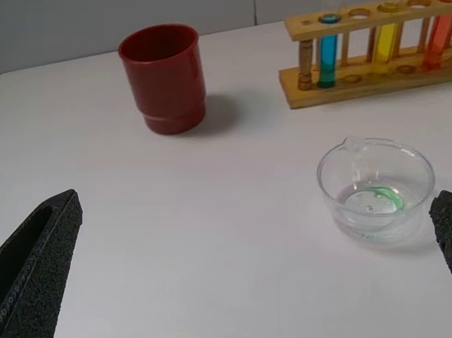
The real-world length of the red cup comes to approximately 114mm.
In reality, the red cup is 73mm wide.
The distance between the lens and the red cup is 436mm.
